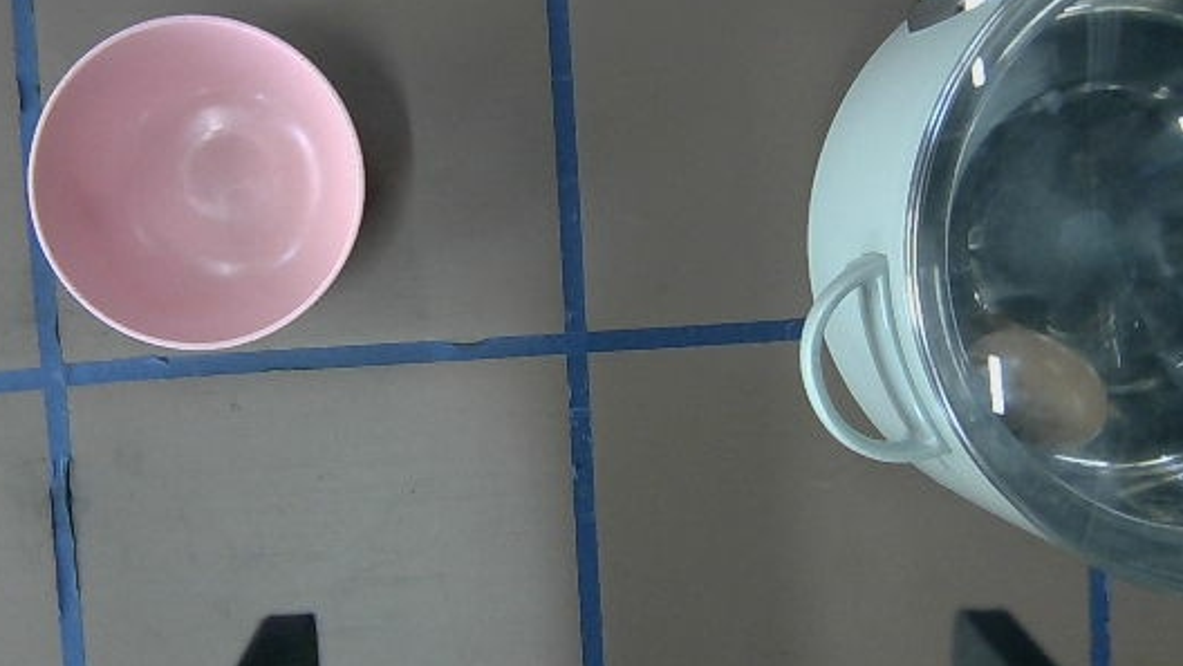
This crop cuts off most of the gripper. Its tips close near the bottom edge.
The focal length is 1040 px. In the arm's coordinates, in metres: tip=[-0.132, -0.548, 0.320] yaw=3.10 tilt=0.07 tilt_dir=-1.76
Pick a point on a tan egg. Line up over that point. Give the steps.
Tan egg: pixel (1047, 393)
Going straight down, the gripper lands at: (568, 365)
Offset right in the image: about 0.188 m
Offset up in the image: about -0.004 m
Image right, in the arm's axes = (cos(yaw), sin(yaw)) = (cos(3.10), sin(3.10)) = (-0.999, 0.042)
Image up, in the arm's axes = (-sin(yaw), cos(yaw)) = (-0.042, -0.999)
Move = offset right * image right + offset up * image up = 0.188 * (-0.999, 0.042) + (-0.004) * (-0.042, -0.999) = (-0.188, 0.012) m
New position = tip + move = (-0.132, -0.548) + (-0.188, 0.012) = (-0.320, -0.536) m
Distance to move = sqrt((-0.188)^2 + 0.012^2) = 0.188 m
Lined up already (within 0.02 m)? 0.188 >= 0.02, so no
